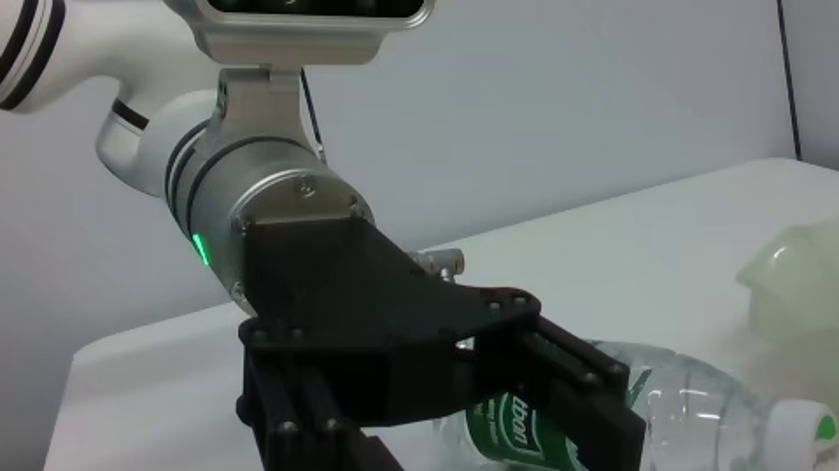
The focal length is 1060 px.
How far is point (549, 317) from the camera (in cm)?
66.4
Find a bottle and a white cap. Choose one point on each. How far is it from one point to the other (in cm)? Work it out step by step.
Bottle: pixel (715, 436), depth ≈ 41.0 cm
White cap: pixel (799, 433), depth ≈ 39.0 cm
Difference across the image ≈ 2.6 cm
Depth difference = 41.0 - 39.0 = 2.0 cm
Distance = sqrt(difference across the image^2 + depth difference^2) = sqrt(2.6^2 + 2.0^2) = 3.3 cm
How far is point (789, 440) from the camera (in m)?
0.392
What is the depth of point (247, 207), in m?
0.357
